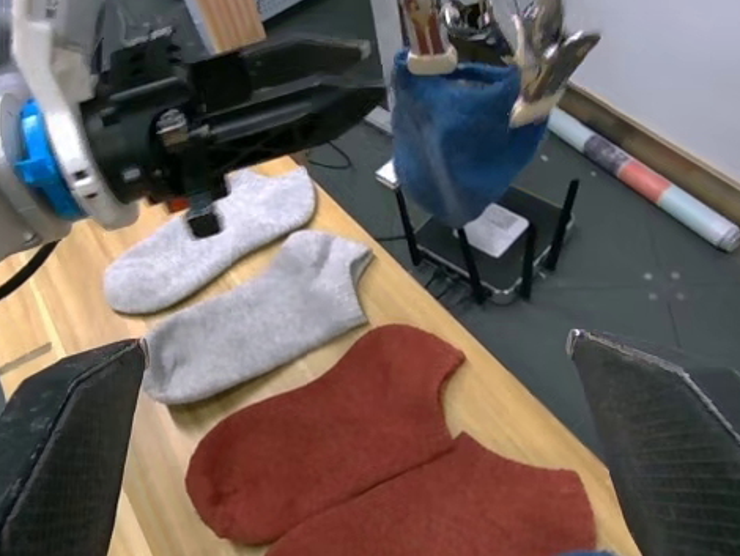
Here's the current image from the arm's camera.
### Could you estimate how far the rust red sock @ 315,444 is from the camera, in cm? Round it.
The rust red sock @ 315,444 appears at a camera distance of 39 centimeters.

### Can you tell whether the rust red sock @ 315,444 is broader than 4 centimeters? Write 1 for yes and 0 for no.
1

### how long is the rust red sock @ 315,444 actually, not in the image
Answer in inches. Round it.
Judging from the image, the rust red sock @ 315,444 is about 7 inches long.

